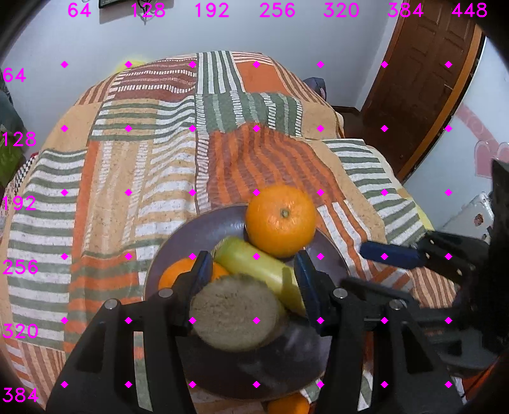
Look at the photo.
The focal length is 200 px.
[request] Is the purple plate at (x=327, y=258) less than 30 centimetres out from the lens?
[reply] yes
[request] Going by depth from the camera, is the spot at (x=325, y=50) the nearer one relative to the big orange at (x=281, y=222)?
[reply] no
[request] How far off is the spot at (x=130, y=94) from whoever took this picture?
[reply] 27.7 centimetres
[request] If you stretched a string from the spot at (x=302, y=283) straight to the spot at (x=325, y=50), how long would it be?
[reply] 171.5 centimetres
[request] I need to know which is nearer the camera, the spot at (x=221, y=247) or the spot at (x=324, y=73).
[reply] the spot at (x=221, y=247)
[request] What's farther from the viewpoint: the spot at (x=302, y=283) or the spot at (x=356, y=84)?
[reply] the spot at (x=356, y=84)
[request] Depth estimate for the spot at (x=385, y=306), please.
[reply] 6.4 centimetres
